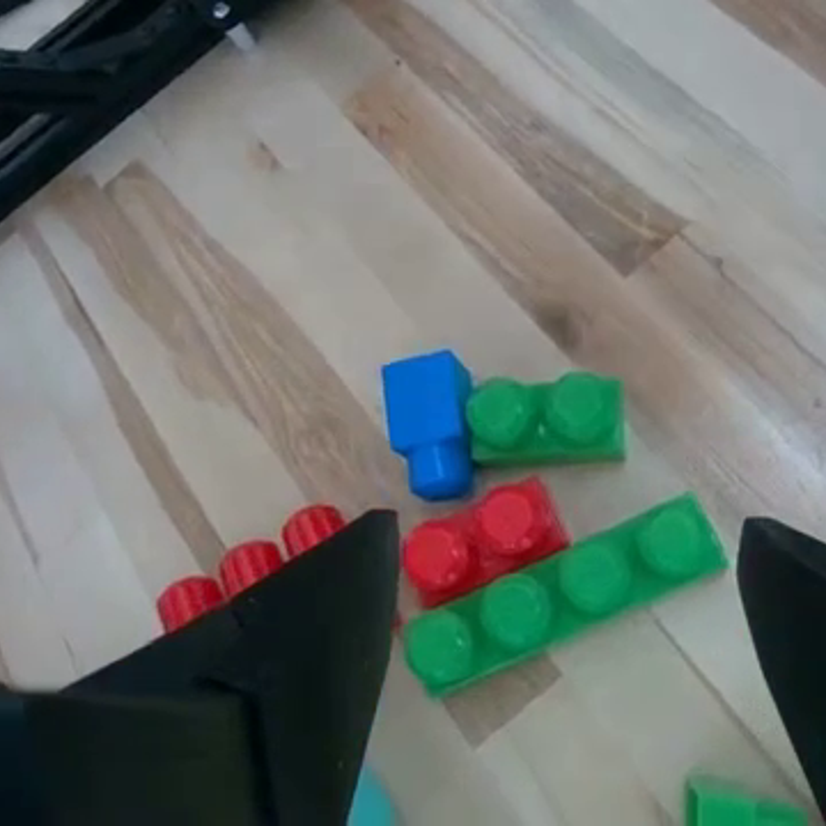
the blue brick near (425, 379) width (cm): 3.3
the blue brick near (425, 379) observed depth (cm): 31.1
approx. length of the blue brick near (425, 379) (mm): 60
